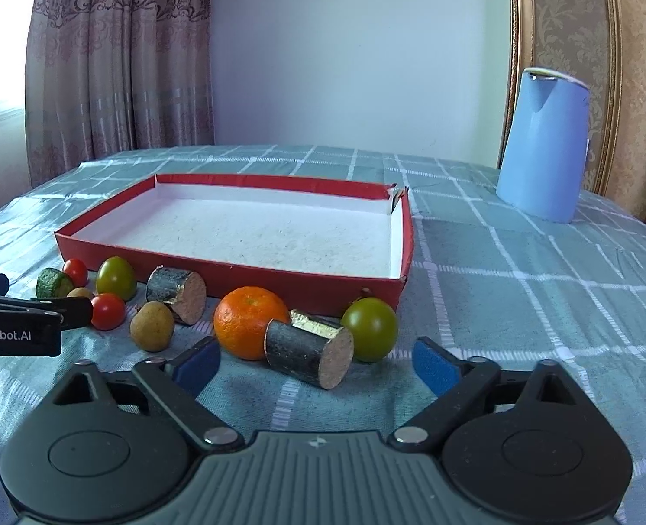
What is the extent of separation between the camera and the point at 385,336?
16.8cm

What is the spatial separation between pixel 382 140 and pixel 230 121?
0.694m

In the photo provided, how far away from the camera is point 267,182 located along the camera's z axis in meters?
0.372

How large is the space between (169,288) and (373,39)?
1.156 meters

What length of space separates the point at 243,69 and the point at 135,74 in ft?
1.546

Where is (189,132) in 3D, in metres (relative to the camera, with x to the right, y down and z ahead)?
(-0.603, -0.589, 1.293)

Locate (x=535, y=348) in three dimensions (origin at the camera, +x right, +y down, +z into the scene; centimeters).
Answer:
(14.6, 5.8, 18.2)

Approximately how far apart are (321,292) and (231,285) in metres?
0.062

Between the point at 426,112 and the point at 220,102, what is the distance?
90.2cm

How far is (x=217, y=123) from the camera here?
4.443ft

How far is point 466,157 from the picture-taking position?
3.380 ft

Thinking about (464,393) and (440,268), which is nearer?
(464,393)

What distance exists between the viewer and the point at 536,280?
10.16 inches

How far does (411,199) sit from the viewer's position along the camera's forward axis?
416 mm

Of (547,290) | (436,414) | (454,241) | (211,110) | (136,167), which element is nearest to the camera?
(436,414)

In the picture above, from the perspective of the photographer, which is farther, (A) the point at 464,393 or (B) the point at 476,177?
(B) the point at 476,177

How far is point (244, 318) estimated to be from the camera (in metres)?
0.166

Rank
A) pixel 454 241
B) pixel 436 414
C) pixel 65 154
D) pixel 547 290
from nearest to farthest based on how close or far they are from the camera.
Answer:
pixel 436 414 → pixel 547 290 → pixel 454 241 → pixel 65 154

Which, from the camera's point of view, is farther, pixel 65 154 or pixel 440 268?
pixel 65 154

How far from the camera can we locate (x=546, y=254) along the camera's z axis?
0.303 m

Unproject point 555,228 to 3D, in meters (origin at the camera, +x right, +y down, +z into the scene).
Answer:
(0.337, -0.049, 0.378)

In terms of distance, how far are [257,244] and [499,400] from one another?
248mm

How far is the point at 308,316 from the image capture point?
0.163 metres
